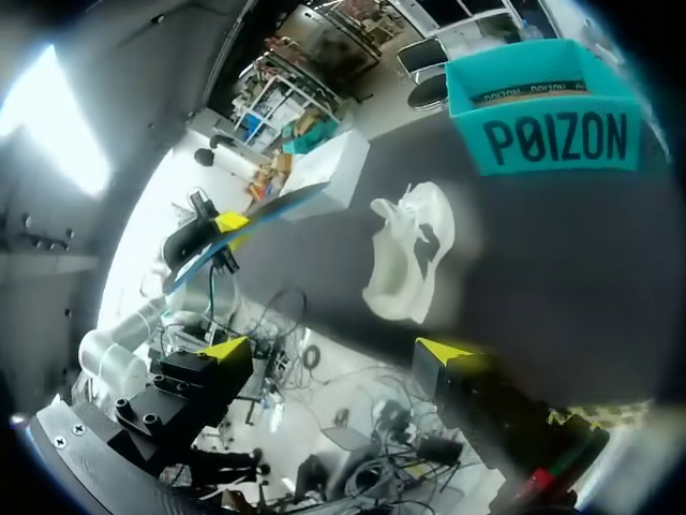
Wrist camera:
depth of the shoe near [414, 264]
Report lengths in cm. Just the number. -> 33.8
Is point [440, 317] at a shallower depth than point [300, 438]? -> yes
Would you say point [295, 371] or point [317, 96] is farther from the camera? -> point [317, 96]
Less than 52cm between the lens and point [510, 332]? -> yes
